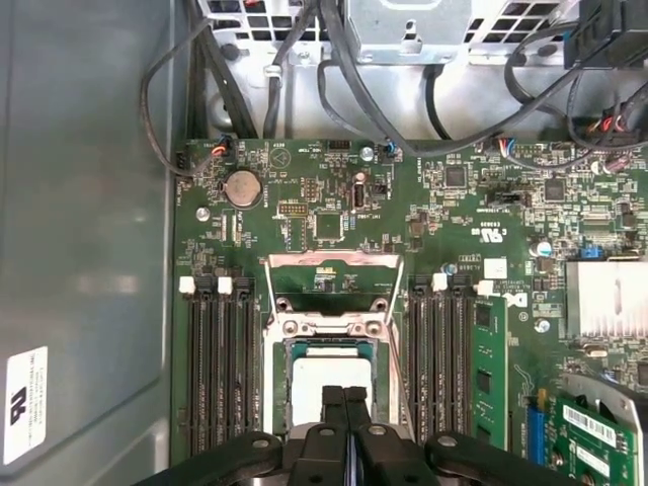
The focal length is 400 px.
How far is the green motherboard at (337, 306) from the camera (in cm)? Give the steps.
True span ≈ 23.1 cm
Endpoints: (173, 301), (586, 316)
Span in the image = sqrt((586 - 173)^2 + (316 - 301)^2) = 413 px
Depth = focal length * true span / span in the image = 400 * 23.1 / 413 = 22.4 cm
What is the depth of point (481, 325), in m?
0.212
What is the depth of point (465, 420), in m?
0.224
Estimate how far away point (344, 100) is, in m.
0.249
